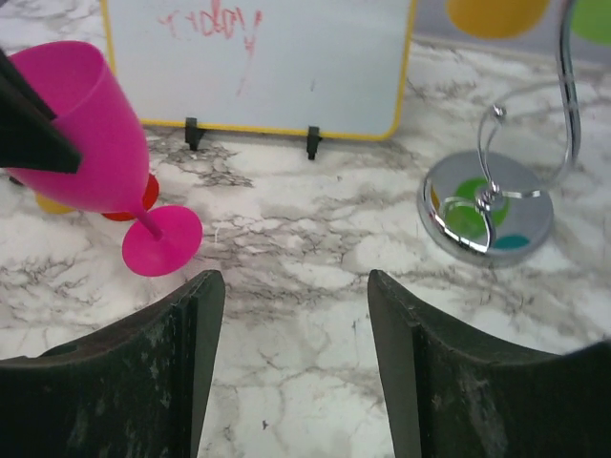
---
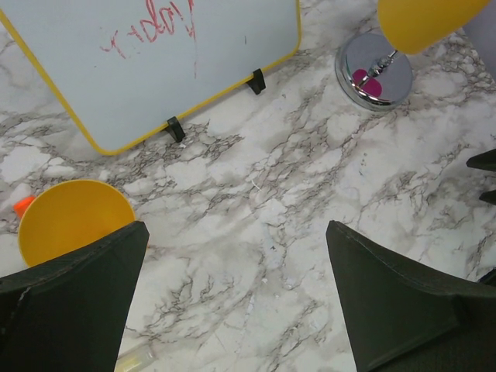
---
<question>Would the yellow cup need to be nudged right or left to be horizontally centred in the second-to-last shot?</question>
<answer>left</answer>
